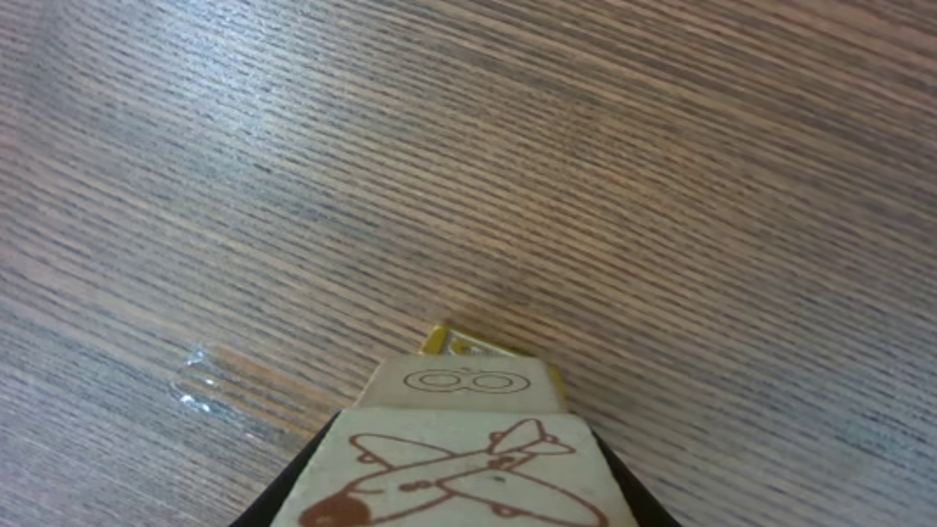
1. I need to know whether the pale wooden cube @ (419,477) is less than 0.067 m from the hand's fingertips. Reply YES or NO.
YES
